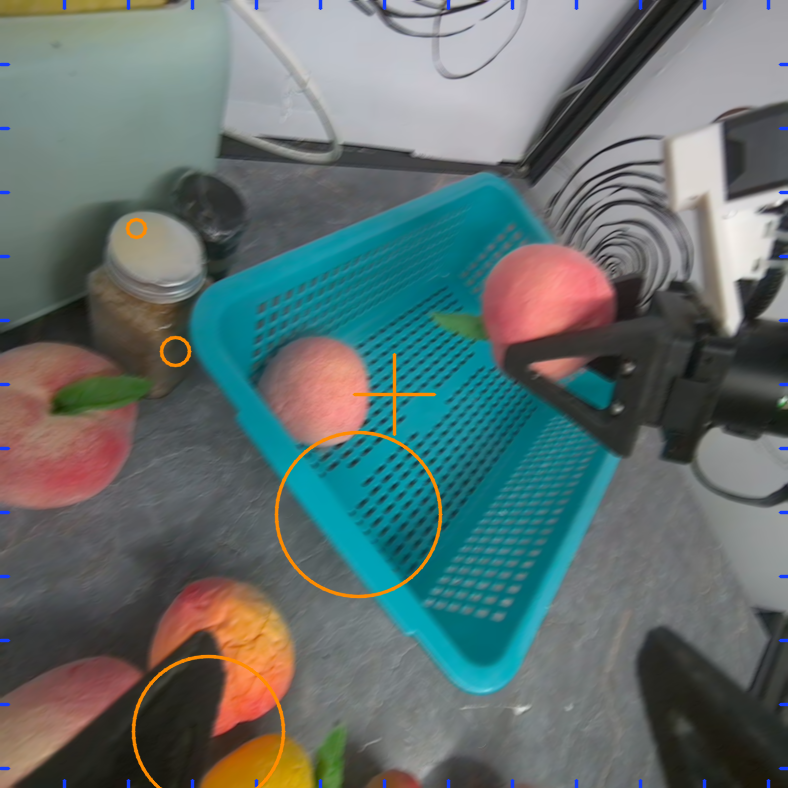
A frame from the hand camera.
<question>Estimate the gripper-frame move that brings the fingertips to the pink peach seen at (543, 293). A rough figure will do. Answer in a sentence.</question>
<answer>My fingers reach the pink peach seen at (543, 293) once I move 59mm right, 31mm up and 161mm forward.</answer>
